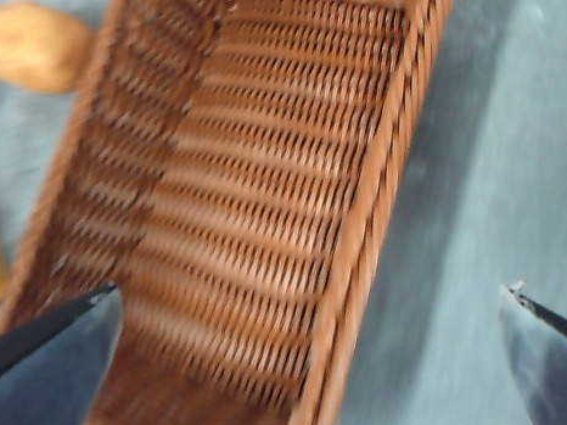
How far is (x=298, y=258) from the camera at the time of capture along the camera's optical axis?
0.295m

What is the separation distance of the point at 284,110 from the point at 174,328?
13.9cm

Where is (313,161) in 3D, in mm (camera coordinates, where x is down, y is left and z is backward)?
(-28, -17, -302)

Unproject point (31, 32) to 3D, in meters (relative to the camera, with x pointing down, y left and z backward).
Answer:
(-0.113, 0.157, -0.352)

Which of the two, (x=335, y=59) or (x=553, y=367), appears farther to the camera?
(x=335, y=59)

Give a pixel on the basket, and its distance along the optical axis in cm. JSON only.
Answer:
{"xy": [265, 183], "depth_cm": 31.2}

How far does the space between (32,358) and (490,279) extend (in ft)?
0.731

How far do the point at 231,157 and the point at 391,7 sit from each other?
0.125 metres

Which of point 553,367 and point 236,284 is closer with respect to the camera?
point 553,367

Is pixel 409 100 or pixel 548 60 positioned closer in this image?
pixel 409 100

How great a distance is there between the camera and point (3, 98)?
0.426 m

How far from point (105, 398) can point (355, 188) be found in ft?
0.534

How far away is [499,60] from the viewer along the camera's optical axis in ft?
0.924

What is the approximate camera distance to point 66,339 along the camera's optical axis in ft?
0.336

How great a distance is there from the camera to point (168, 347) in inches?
12.51

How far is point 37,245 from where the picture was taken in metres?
0.295

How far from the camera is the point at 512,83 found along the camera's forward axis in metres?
0.277

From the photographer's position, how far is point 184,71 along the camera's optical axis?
0.338 meters
